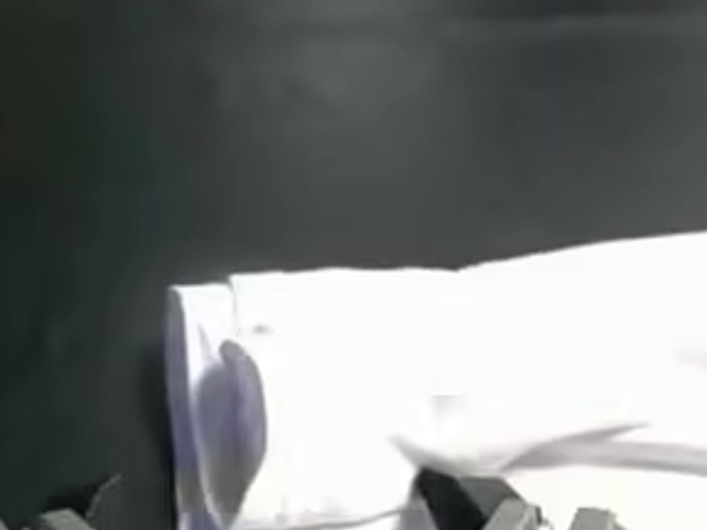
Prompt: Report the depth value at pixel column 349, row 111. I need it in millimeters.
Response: It's 354 mm away.

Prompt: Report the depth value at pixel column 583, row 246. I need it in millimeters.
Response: It's 309 mm away.

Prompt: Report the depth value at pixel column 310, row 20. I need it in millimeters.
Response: It's 398 mm away.

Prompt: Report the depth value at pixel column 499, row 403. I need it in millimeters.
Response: It's 234 mm away.

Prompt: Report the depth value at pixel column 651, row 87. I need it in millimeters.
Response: It's 382 mm away.

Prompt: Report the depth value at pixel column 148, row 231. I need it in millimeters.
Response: It's 297 mm away.

